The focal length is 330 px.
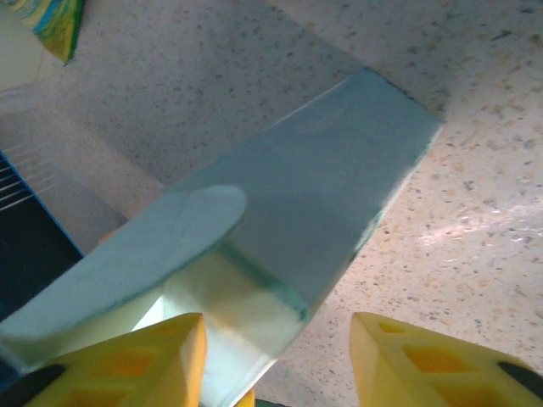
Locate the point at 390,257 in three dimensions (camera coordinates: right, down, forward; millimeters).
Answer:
(64, 27, 179)

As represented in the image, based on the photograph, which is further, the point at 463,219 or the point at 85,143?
the point at 85,143

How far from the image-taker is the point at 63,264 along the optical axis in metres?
0.687

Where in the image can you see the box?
(323, 195)

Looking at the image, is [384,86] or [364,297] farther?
[364,297]

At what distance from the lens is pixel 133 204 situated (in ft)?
1.183

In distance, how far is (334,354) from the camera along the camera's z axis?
265mm

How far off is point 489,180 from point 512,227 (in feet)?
0.074

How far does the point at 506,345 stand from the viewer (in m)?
0.163

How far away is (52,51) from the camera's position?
0.275m

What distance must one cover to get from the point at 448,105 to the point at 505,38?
0.026m

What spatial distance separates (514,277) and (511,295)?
11 millimetres

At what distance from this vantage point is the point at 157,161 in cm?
28.1

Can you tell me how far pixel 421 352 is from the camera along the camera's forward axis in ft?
0.232

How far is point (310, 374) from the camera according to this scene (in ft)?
1.014

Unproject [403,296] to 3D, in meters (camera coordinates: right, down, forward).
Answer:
(0.074, 0.051, 0.188)

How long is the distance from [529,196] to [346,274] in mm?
108

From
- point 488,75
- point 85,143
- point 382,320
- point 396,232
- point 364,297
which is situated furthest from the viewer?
point 85,143
